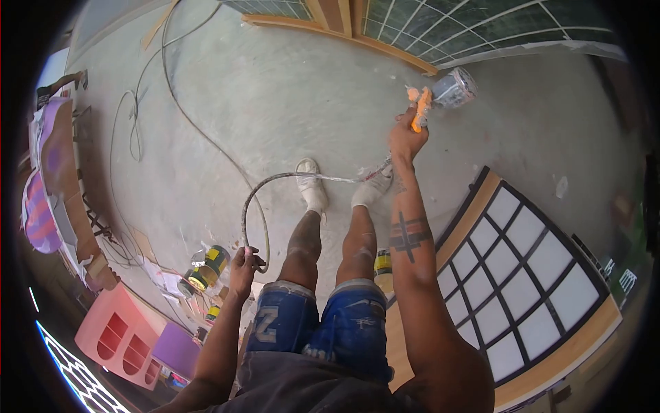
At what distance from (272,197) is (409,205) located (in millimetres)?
818

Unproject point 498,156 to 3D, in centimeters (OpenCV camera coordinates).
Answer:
(84.7, -25.2, 86.3)

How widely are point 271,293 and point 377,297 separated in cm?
27.7

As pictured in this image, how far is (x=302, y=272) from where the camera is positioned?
0.559 meters

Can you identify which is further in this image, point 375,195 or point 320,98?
point 375,195

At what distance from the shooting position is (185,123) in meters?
0.852

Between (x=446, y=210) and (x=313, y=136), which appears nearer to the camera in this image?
(x=313, y=136)

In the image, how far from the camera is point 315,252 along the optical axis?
2.379 feet

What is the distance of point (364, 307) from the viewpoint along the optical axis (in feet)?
1.539

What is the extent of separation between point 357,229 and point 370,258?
5.59 inches

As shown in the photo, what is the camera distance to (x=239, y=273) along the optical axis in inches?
17.58

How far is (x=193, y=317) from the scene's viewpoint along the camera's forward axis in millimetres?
1771

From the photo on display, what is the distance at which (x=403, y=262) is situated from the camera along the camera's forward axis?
382 millimetres

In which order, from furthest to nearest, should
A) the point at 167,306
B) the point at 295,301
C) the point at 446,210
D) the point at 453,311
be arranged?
1. the point at 167,306
2. the point at 446,210
3. the point at 453,311
4. the point at 295,301

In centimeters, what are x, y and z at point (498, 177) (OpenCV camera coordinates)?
(70.5, -11.7, 73.1)

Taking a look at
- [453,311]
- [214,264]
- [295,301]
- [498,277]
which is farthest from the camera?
[214,264]

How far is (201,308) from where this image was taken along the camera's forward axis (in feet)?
5.435

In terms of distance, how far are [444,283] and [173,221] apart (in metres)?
1.714

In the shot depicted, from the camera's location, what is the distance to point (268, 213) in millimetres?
1108

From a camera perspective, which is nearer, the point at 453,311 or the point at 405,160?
the point at 405,160

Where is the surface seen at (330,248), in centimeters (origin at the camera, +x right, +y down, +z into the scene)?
(-4.3, 25.1, 117.2)

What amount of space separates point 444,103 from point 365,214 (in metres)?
0.539

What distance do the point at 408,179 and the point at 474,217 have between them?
630mm
